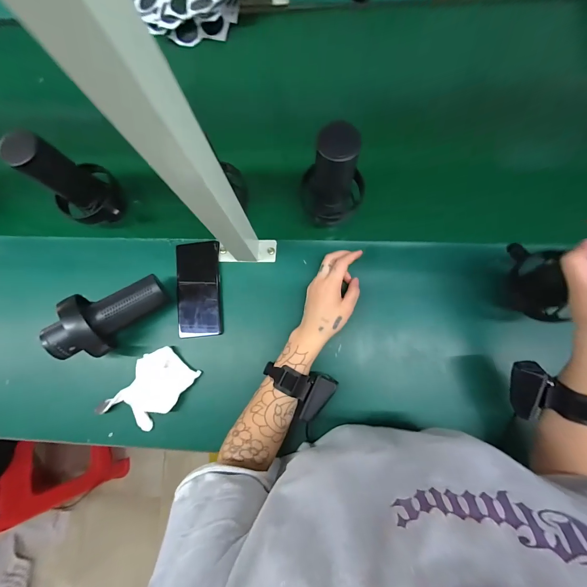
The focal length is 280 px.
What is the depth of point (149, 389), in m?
0.448
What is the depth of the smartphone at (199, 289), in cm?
48.4
